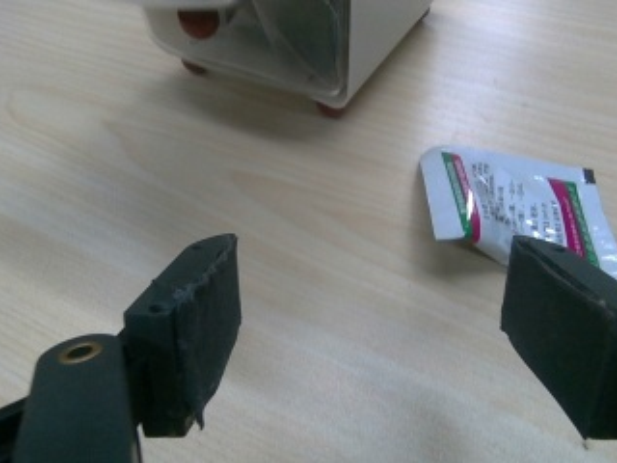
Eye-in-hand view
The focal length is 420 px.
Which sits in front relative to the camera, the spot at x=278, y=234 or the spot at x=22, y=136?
The spot at x=278, y=234.
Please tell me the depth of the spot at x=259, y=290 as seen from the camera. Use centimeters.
About 16.2 centimeters.
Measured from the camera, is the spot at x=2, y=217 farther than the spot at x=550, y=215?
Yes.
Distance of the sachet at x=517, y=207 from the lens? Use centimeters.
About 16.7 centimeters.
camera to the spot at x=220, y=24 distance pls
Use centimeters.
About 18.7 centimeters.
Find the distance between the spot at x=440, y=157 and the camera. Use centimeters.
About 18.4 centimeters.
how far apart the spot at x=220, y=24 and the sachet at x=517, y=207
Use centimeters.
About 15.0 centimeters.
